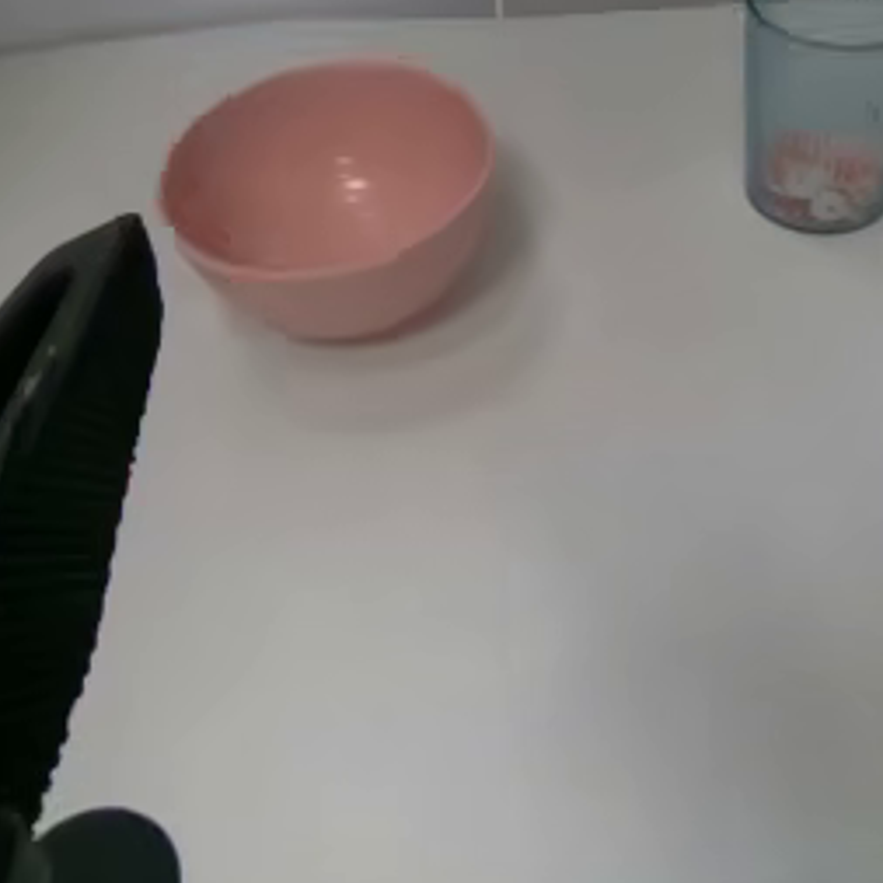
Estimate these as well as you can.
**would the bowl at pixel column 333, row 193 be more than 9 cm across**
yep

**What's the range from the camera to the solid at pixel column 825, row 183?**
about 51.0 cm

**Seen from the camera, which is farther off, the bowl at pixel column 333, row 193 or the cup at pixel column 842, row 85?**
the bowl

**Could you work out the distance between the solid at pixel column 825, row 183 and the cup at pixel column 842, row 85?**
about 5.5 cm

